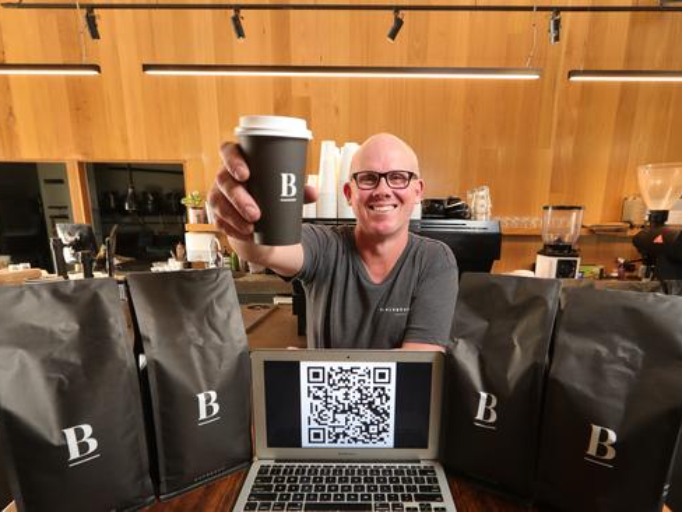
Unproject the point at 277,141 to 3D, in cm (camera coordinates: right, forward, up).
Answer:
(-11, 60, 20)

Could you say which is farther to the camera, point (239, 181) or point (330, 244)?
point (330, 244)

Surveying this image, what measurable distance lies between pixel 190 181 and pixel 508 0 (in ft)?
12.9

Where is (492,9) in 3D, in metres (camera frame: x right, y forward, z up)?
(1.20, 2.62, 1.93)

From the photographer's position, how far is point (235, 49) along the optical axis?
375cm

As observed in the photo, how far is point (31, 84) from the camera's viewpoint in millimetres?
3963

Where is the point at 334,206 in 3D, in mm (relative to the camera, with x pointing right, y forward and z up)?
(-28, 2226, 319)

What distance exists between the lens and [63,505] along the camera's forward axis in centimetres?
60

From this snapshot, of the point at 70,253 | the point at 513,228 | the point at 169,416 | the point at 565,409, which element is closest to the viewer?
the point at 565,409

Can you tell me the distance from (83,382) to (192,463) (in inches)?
9.9

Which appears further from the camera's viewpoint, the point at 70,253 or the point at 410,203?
the point at 70,253

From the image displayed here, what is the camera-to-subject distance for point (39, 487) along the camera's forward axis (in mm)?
587

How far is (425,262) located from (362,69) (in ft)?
7.68

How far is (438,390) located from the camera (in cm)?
69

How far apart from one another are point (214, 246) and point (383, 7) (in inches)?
103

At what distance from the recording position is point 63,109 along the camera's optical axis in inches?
157

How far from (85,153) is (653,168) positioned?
237 inches

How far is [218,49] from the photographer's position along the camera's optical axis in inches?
148

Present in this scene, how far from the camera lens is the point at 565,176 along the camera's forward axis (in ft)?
12.0

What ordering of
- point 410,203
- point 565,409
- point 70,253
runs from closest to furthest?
point 565,409 < point 410,203 < point 70,253

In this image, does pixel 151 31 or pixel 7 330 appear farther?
pixel 151 31

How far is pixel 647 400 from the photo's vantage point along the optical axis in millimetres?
512

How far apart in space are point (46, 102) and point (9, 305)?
462cm
